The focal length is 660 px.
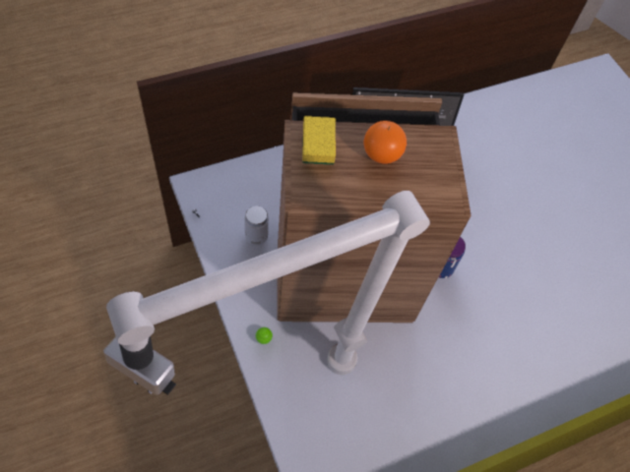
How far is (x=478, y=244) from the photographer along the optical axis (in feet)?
6.070

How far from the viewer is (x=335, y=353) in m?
1.597

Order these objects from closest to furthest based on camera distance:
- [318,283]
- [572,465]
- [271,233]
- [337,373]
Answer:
[318,283] < [337,373] < [271,233] < [572,465]

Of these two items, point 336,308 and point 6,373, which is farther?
point 6,373

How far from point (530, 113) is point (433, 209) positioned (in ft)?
3.354

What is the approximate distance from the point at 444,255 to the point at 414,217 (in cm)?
37.3

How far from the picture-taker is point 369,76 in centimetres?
218.3

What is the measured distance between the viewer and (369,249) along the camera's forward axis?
136.7 centimetres

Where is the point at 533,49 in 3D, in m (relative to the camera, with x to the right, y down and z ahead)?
(0.804, -0.688, 2.437)

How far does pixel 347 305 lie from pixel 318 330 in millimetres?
126

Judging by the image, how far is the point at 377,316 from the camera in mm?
1669

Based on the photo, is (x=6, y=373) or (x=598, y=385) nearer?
(x=598, y=385)

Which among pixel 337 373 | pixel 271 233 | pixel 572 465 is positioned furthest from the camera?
pixel 572 465

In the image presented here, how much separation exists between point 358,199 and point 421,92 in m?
0.704

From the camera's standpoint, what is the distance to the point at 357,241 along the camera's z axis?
3.438 feet

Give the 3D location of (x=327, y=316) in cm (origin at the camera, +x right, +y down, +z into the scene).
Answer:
(3.1, 20.2, 166.2)

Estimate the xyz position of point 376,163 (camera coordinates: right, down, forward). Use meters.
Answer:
(0.122, -0.144, 1.314)

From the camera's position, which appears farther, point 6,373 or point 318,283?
point 6,373

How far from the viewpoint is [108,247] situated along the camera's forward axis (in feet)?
8.434

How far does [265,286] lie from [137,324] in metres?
0.775

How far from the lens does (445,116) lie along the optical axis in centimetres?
192.4

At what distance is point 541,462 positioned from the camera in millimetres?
2282

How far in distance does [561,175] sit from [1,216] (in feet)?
6.801
